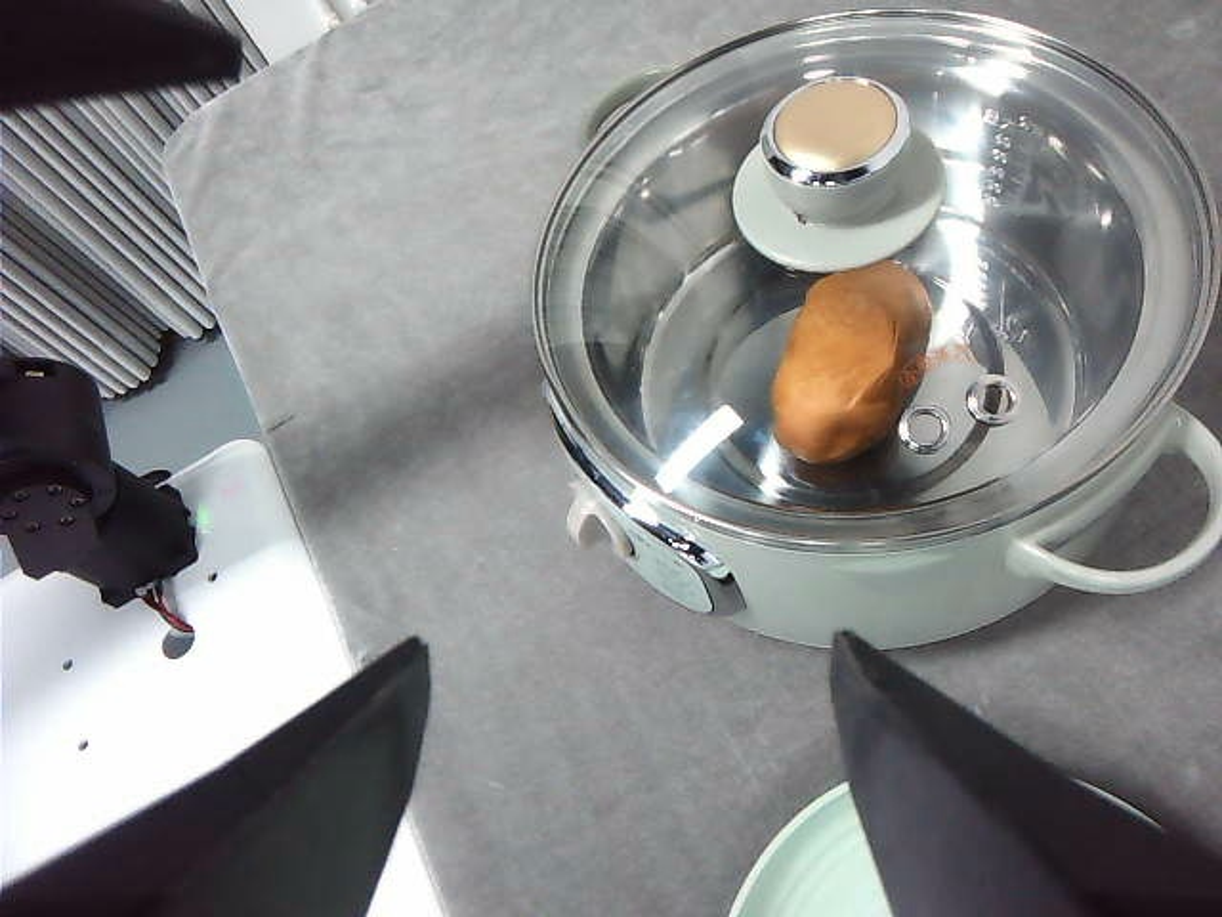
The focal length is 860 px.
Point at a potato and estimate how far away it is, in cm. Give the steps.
Location: (850, 367)
Edge pixels: (790, 340), (915, 385)
Apparent size = sqrt((915 - 790)**2 + (385 - 340)**2) = 133 px
Actual size ~ 5.3 cm
Depth = focal length * actual size / apparent size = 860 * 5.3 / 133 = 34.3 cm
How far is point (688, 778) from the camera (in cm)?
38.1
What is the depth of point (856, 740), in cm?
11.1
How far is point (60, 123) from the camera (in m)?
1.268
